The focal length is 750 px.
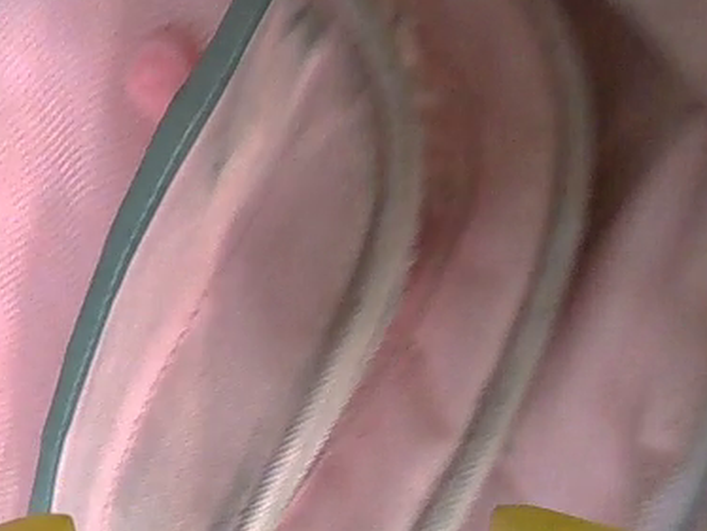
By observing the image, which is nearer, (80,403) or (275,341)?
(275,341)

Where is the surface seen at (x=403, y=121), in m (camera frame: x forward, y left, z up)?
(0.131, -0.008, 0.025)

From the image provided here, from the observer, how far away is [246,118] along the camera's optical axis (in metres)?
0.14

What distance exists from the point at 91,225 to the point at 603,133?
0.372ft

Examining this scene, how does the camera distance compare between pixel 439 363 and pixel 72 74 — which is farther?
pixel 72 74

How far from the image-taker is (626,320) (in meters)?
0.13

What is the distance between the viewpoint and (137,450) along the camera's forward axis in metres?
0.15

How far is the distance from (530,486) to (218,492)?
0.185ft

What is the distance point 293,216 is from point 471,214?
3.2 centimetres

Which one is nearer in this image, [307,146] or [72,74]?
[307,146]

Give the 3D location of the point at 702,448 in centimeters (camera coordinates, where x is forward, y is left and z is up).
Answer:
(12.8, -5.6, -3.0)

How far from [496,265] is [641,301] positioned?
0.079 ft

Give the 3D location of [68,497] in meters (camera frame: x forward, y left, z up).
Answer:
(0.167, 0.067, -0.055)

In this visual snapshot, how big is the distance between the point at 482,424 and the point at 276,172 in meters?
0.06

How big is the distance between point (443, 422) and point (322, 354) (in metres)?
0.03

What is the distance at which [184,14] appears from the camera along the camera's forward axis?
14.8cm

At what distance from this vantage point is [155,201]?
14.6 centimetres

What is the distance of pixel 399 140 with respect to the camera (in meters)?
0.13

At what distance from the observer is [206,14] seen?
5.72 inches

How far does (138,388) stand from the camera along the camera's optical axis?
0.15 metres

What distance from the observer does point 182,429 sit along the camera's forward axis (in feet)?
0.47
